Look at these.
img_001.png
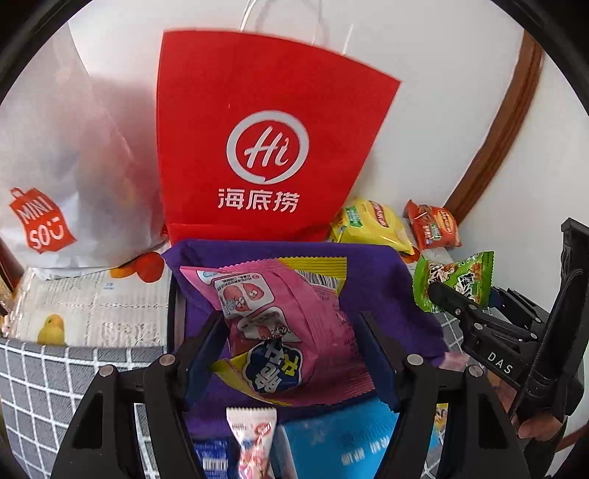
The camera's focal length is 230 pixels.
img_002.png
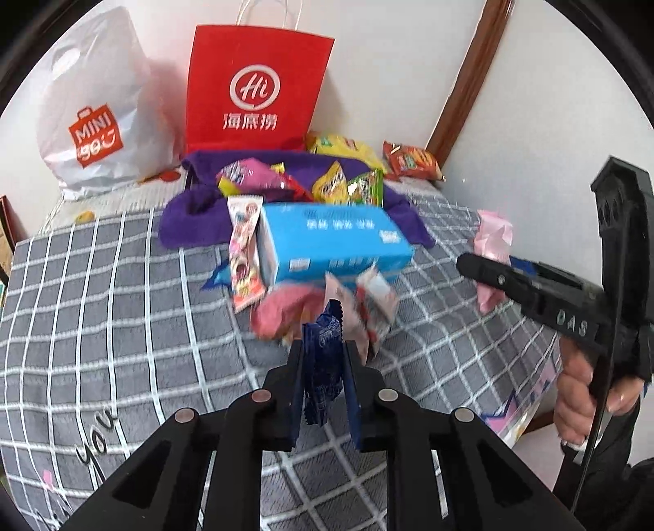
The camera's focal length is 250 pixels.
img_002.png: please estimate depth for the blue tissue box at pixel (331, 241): roughly 236 millimetres
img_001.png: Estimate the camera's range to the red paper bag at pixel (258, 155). roughly 213 millimetres
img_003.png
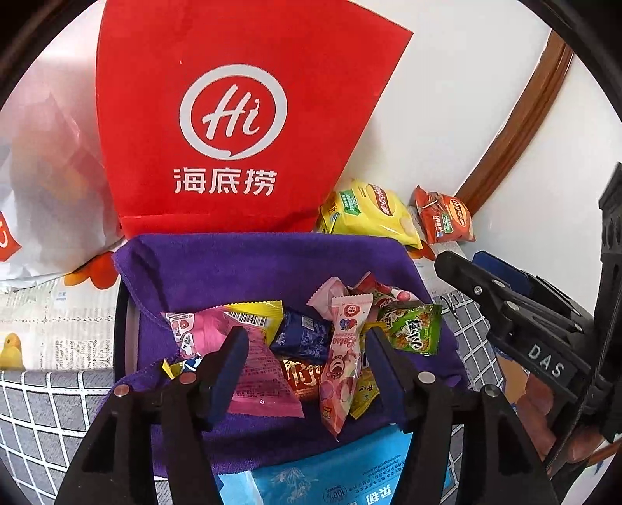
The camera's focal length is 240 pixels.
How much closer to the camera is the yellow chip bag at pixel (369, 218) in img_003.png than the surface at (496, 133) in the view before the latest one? 155 millimetres
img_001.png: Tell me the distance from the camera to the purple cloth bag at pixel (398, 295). roughly 316 millimetres
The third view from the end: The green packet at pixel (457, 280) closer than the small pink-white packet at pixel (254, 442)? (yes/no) no
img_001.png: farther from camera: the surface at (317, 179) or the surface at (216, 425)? the surface at (317, 179)
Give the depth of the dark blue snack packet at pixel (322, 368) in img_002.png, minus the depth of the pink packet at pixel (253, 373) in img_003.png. -29 millimetres
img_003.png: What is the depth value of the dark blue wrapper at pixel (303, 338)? roughly 195 millimetres
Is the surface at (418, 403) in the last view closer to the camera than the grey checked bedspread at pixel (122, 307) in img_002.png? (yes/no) yes
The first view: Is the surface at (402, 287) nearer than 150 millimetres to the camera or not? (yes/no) no
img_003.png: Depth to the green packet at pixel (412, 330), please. roughly 218 millimetres
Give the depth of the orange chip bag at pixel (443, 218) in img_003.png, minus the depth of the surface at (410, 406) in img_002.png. 346 millimetres
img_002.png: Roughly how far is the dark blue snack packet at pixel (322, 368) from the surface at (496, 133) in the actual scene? roughly 753 millimetres
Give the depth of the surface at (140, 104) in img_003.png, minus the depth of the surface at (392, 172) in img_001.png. -304 millimetres
